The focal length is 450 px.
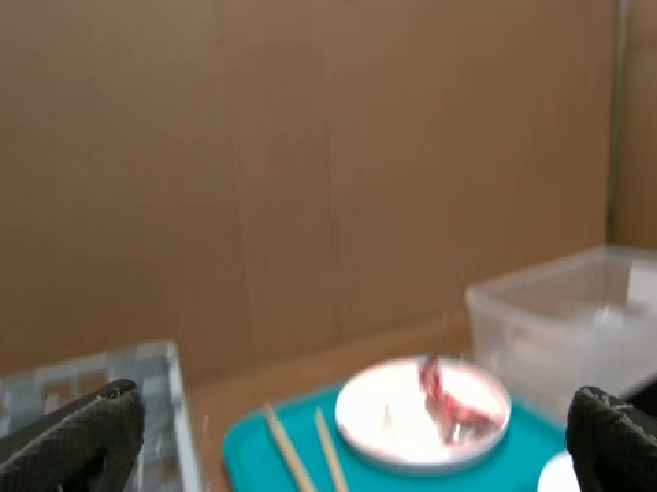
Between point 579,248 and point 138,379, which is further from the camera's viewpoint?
point 579,248

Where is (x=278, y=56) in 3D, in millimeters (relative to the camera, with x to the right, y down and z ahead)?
(-66, -255, 603)

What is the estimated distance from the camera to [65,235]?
54.2 cm

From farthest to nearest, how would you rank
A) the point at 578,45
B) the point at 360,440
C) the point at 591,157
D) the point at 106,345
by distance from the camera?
1. the point at 591,157
2. the point at 578,45
3. the point at 106,345
4. the point at 360,440

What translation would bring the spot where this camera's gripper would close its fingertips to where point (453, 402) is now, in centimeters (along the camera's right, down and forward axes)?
(13.6, 14.2, 39.5)

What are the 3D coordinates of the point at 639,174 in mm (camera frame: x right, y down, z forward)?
(670, -155, 908)

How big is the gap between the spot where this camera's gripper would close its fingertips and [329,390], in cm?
46.7

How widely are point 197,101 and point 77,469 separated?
556mm

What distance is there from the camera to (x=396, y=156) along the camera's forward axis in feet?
2.305

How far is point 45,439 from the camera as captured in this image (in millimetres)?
70

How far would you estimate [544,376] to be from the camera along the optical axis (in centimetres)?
47.2

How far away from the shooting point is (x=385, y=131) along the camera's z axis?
687 mm

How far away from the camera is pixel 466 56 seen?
72.4 cm

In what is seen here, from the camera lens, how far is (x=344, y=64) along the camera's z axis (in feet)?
2.106

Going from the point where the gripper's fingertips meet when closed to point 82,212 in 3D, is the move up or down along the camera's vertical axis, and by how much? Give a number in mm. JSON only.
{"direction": "up", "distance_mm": 74}

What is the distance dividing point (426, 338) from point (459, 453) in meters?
0.295

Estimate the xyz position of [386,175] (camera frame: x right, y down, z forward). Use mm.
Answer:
(93, -112, 701)

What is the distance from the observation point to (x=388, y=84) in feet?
2.216

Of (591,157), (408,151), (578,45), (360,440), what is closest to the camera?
(360,440)

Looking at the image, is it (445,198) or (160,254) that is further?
(445,198)

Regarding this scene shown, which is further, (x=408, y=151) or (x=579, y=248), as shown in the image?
(x=579, y=248)

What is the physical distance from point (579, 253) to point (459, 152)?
407 millimetres

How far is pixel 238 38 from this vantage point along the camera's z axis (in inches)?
22.78

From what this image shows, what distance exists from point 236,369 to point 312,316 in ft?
0.445

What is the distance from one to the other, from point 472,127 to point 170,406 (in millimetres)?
626

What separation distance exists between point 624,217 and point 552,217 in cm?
22.9

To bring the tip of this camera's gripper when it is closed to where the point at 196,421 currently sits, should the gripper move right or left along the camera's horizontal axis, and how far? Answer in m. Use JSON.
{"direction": "left", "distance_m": 0.164}
